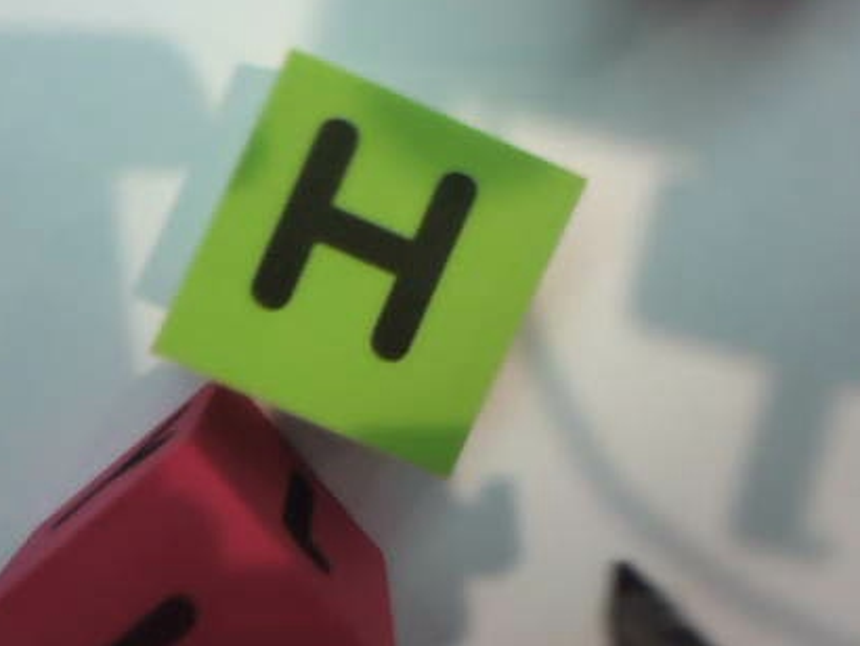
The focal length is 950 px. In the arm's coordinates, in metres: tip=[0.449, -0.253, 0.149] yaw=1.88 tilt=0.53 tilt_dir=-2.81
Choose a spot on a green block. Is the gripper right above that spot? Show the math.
Green block: pixel (380, 242)
Spot straight below the gripper: (323, 409)
Offset right in the image: about 0.010 m
Offset up in the image: about 0.036 m
Image right, in the arm's axes = (cos(yaw), sin(yaw)) = (cos(1.88), sin(1.88)) = (-0.304, 0.953)
Image up, in the arm's axes = (-sin(yaw), cos(yaw)) = (-0.953, -0.304)
Move = offset right * image right + offset up * image up = 0.010 * (-0.304, 0.953) + 0.036 * (-0.953, -0.304) = (-0.037, -0.001) m
Goal = tip + move = (0.449, -0.253) + (-0.037, -0.001) = (0.412, -0.254) m
Length of the move = sqrt((-0.037)^2 + (-0.001)^2) = 0.037 m
Lined up (within 0.02 m)? 0.037 >= 0.02, so no
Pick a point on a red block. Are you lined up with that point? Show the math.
Red block: pixel (204, 584)
Spot straight below the gripper: (323, 409)
Offset right in the image: about -0.015 m
Offset up in the image: about -0.017 m
Image right, in the arm's axes = (cos(yaw), sin(yaw)) = (cos(1.88), sin(1.88)) = (-0.304, 0.953)
Image up, in the arm's axes = (-sin(yaw), cos(yaw)) = (-0.953, -0.304)
Move = offset right * image right + offset up * image up = -0.015 * (-0.304, 0.953) + (-0.017) * (-0.953, -0.304) = (0.021, -0.009) m
Goal = tip + move = (0.449, -0.253) + (0.021, -0.009) = (0.470, -0.262) m
Length of the move = sqrt(0.021^2 + (-0.009)^2) = 0.023 m
Lined up (within 0.02 m)? 0.023 >= 0.02, so no
